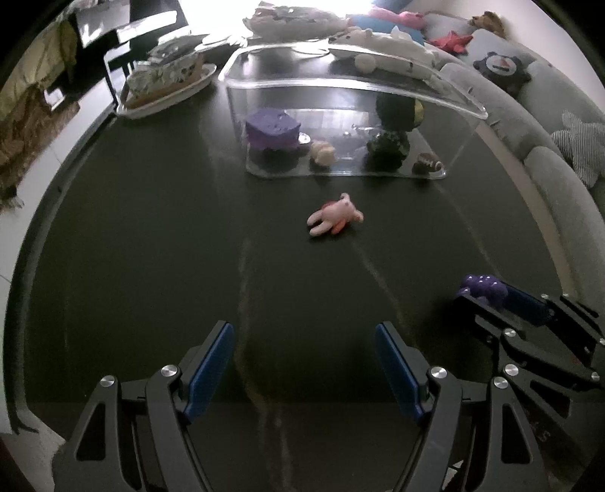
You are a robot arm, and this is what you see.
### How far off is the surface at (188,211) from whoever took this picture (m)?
Its depth is about 0.179 m.

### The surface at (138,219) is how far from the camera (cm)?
I'd say 17.5 cm.

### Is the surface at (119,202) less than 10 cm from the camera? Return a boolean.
False

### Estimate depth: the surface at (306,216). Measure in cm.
18.0 cm.

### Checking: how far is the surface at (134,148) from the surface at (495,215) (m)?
That's roughly 0.462 m.

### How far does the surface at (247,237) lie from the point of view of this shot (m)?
About 0.170 m.

